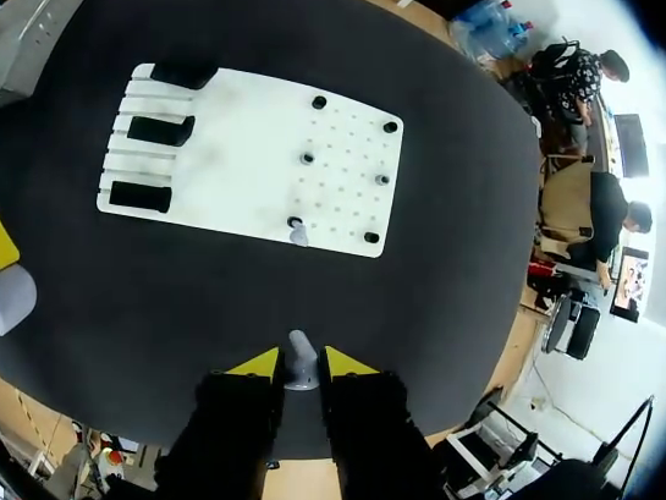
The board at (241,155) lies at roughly 8.3 inches from the camera.
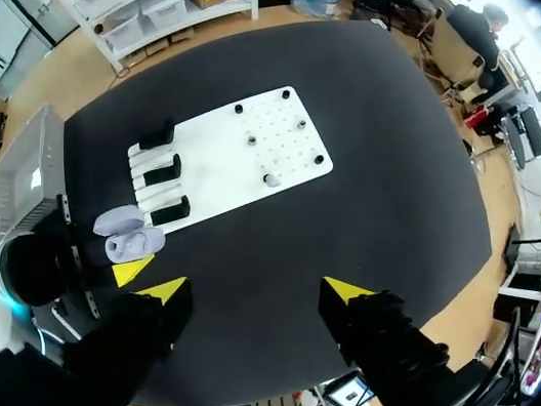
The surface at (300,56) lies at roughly 13.5 inches from the camera.
